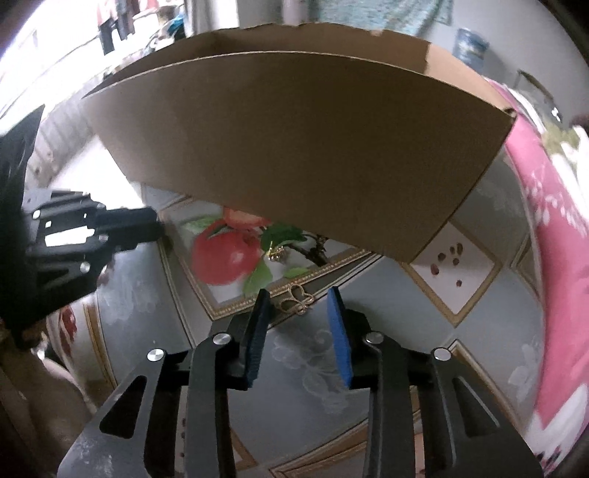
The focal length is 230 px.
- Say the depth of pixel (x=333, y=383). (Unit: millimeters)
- That's 102 millimeters.
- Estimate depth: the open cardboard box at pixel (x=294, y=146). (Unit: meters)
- Close to 0.083 meters.
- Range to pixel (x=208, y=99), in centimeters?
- About 7.1 centimeters.
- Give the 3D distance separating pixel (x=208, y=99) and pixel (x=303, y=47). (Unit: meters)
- Close to 0.189 meters.
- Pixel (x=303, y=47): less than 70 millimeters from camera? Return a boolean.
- False
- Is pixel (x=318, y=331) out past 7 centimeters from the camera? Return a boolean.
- True
